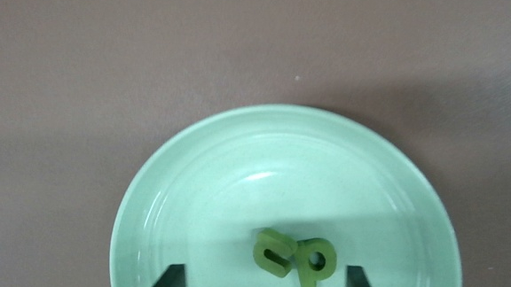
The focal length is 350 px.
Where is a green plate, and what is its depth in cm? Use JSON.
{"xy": [302, 172], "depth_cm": 20.5}
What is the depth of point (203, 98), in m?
0.21
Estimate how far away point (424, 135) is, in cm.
20.0
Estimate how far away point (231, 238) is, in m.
0.22
